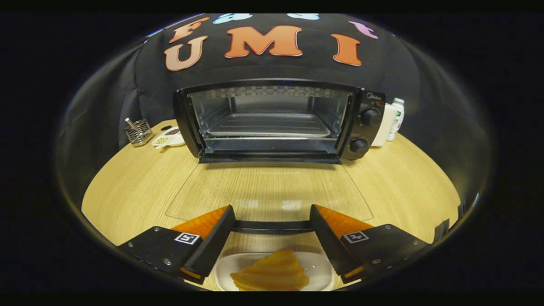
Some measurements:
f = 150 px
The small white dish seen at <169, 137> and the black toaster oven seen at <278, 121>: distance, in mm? 374 millimetres
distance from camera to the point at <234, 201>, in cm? 21.4 centimetres
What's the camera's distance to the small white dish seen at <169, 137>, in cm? 40.5 centimetres
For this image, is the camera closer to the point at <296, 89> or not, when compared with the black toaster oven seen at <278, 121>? yep
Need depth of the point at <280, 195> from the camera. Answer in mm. 224 millimetres
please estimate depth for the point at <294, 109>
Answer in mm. 405 millimetres
